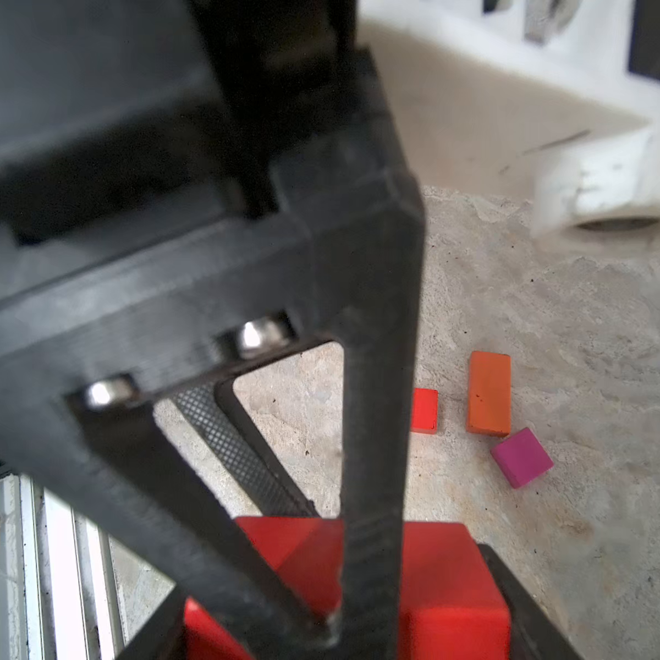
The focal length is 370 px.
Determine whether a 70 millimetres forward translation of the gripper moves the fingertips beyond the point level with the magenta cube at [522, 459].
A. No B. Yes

A

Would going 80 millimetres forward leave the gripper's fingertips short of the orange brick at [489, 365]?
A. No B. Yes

B

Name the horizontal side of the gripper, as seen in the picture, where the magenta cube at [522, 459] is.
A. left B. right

B

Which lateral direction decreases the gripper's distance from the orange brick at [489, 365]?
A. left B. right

B

